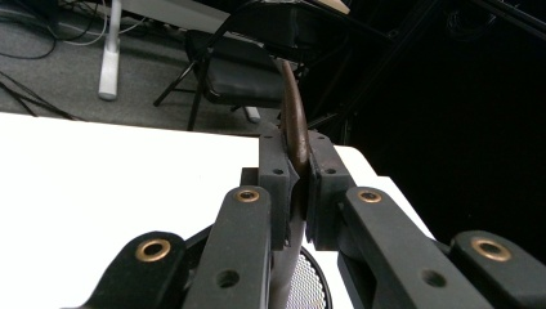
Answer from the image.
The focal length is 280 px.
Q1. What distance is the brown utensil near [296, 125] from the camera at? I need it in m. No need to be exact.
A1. 0.10

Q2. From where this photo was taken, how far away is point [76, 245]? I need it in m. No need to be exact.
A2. 0.24

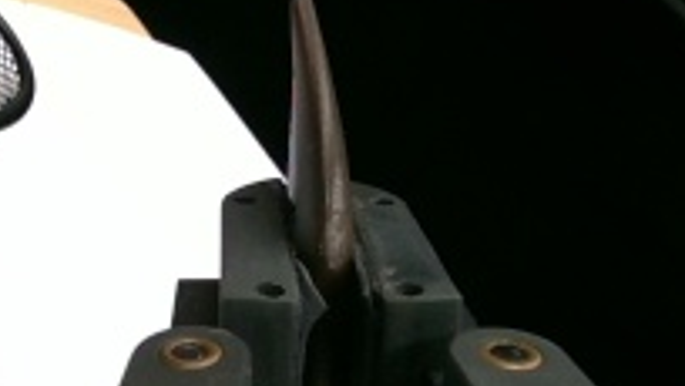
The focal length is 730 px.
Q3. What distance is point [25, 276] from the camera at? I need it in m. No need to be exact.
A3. 0.31

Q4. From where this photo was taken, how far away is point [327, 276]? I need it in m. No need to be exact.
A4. 0.10

